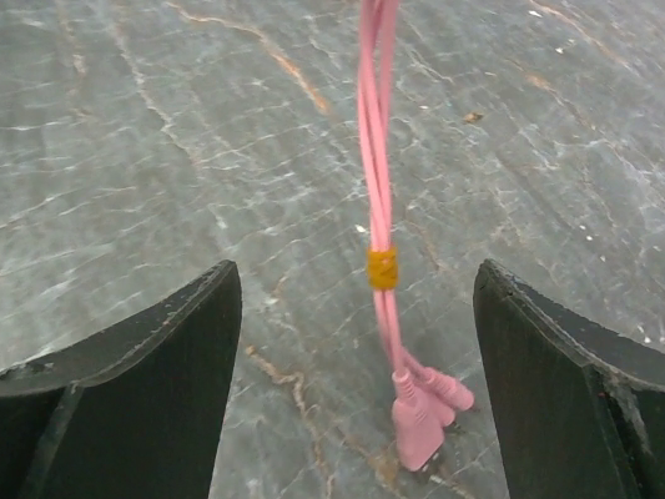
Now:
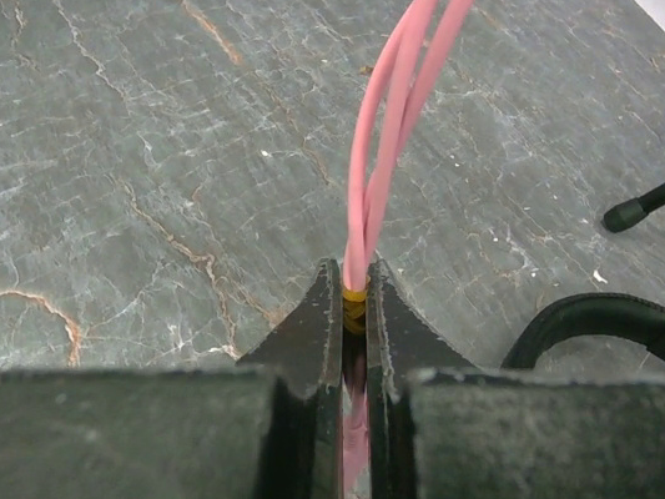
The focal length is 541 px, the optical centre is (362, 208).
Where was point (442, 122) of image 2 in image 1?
[566, 182]
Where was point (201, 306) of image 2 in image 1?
[288, 449]
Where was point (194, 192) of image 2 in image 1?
[277, 285]
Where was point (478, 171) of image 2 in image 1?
[615, 246]
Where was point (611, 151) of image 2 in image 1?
out of view
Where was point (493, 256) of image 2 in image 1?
hidden
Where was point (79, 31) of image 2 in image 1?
[144, 79]
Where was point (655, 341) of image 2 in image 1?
out of view
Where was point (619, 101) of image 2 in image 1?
out of view
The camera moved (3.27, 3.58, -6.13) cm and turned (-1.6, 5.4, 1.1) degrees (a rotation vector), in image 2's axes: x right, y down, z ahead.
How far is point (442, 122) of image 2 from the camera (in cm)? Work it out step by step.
Same point in image 1: (566, 182)
Lens distortion: small
Corrected for the turn = (566, 182) rotated by (1.6, -5.4, -1.1) degrees = (509, 165)
Disparity in x = 509 − 442 = 67 px
Pixels from centre = 509 − 362 = 147 px
Depth = (focal length × move right − pixels from centre × move ahead) / disparity = (541 × 3.27 − 147 × (-6.13)) / 67 = (1769.07 − (-901.11)) / 67 = 2670.18 / 67 = 39.9 cm
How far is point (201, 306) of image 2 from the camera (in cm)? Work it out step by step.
Same point in image 1: (288, 449)
Lens distortion: small
Corrected for the turn = (288, 449) rotated by (1.6, -5.4, -1.1) degrees = (241, 437)
Disparity in y = 437 − 306 = 131 px
Pixels from centre = 437 − 208 = 229 px
Depth = (focal length × move down − pixels from centre × move ahead) / disparity = (541 × 3.58 − 229 × (-6.13)) / 131 = (1936.78 − (-1403.77)) / 131 = 3340.55 / 131 = 25.5 cm
